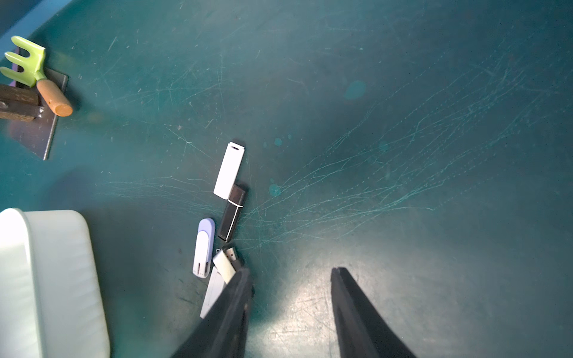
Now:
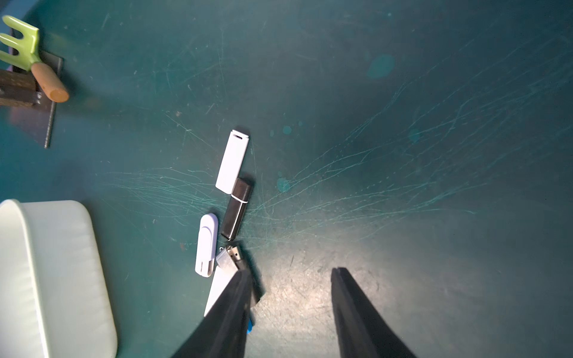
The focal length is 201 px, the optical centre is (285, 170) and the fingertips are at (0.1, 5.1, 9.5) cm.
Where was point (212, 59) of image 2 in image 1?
[212, 80]
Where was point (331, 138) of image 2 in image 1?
[315, 149]
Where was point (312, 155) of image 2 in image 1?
[300, 163]
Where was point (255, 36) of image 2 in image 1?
[251, 62]
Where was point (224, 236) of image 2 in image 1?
[221, 238]
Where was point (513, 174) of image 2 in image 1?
[460, 177]
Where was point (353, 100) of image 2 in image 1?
[333, 117]
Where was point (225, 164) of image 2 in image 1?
[223, 172]
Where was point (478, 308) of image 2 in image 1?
[439, 290]
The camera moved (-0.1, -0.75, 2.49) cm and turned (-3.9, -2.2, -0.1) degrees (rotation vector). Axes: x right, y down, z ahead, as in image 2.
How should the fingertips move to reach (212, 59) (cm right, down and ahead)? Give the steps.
Same point in image 1: (212, 80)
Lens distortion: small
Corrected for the turn = (212, 80) rotated by (3.9, 2.2, 0.1) degrees = (219, 64)
Parallax in x = 219 - 212 = 7 px, too small to triangulate
Depth by eye: about 21.5 cm
Right of the camera: about -7.8 cm
Down from the camera: about -11.1 cm
From the fingertips = (right, down, depth) - fingertips = (-7.8, -11.1, 21.5) - (0.1, 5.1, 9.5) = (-7.9, -16.2, 12.0) cm
Between the fingers? no
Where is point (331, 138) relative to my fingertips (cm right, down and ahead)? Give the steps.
Same point in image 1: (315, 149)
Lens distortion: small
Corrected for the turn = (315, 149) rotated by (3.9, 2.2, 0.1) degrees = (323, 135)
Parallax in x = 323 - 331 = -8 px, too small to triangulate
Depth by eye: about 16.9 cm
Right of the camera: about 3.8 cm
Down from the camera: about -2.5 cm
From the fingertips = (right, down, depth) - fingertips = (3.8, -2.5, 16.9) - (0.1, 5.1, 9.5) = (3.7, -7.6, 7.4) cm
Between the fingers? no
